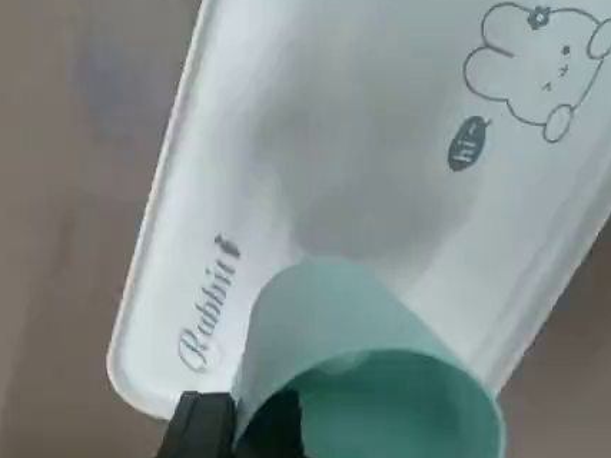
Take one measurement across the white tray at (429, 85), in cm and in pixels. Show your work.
Actual size ≈ 22.6 cm
Opposite edges: (175, 108), (601, 224)
Apparent size = √((601 − 175)² + (224 − 108)²) = 442 px
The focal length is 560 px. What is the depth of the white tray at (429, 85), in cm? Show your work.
Distance = focal length × actual size ÷ apparent size = 560 × 22.6 ÷ 442 = 28.6 cm
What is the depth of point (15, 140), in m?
0.270
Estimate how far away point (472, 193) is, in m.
0.284
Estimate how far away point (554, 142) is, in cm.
27.3
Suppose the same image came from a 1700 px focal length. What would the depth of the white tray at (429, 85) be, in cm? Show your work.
Distance = focal length × actual size ÷ apparent size = 1700 × 22.6 ÷ 442 = 86.9 cm
